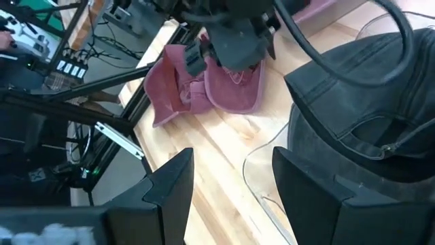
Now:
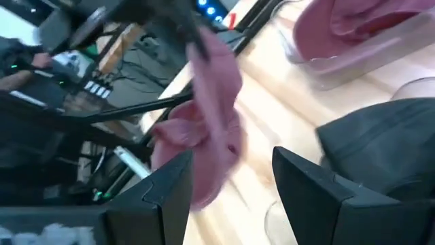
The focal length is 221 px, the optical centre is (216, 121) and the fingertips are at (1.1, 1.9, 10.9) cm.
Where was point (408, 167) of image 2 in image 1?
[371, 103]
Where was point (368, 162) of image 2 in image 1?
[335, 102]
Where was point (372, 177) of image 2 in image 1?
[339, 117]
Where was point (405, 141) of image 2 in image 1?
[367, 79]
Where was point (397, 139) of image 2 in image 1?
[360, 78]
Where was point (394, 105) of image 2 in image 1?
[357, 44]
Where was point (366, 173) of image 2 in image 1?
[333, 112]
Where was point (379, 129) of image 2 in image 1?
[343, 70]
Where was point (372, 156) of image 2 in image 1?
[338, 96]
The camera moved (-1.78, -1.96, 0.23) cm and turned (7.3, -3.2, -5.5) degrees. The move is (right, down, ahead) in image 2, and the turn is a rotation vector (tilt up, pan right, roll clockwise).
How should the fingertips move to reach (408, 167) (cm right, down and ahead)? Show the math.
In image 1: (371, 103)
Lens distortion: small
Without the rotation = (371, 103) rotated by (-7.3, 3.2, 5.5) degrees = (390, 147)
Parallax in y = 147 − 167 = -20 px
Pixels from centre = 147 − 121 = 26 px
Depth = (focal length × move down − pixels from centre × move ahead) ÷ parallax = (221 × (-1.96) − 26 × 0.23) ÷ (-20) = (-433.16 − 5.98) ÷ (-20) = -439.14 ÷ (-20) = 22.0 cm
Right of the camera ≈ 19.4 cm
Down from the camera ≈ 4.6 cm
Offset = (right, down, depth) − fingertips = (19.4, 4.6, 22.0) − (1.1, 1.9, 10.9) = (18.3, 2.7, 11.1) cm
Between the fingers? no
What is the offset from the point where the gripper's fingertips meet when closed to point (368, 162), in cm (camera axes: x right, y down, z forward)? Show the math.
In image 1: (335, 102)
Lens distortion: small
Without the rotation = (335, 102) rotated by (-7.3, 3.2, 5.5) degrees = (351, 142)
Parallax in y = 142 − 162 = -20 px
Pixels from centre = 142 − 121 = 21 px
Depth = (focal length × move down − pixels from centre × move ahead) ÷ parallax = (221 × (-1.96) − 21 × 0.23) ÷ (-20) = (-433.16 − 4.83) ÷ (-20) = -437.99 ÷ (-20) = 21.9 cm
Right of the camera ≈ 15.3 cm
Down from the camera ≈ 4.1 cm
Offset = (right, down, depth) − fingertips = (15.3, 4.1, 21.9) − (1.1, 1.9, 10.9) = (14.2, 2.2, 11.0) cm
Between the fingers? no
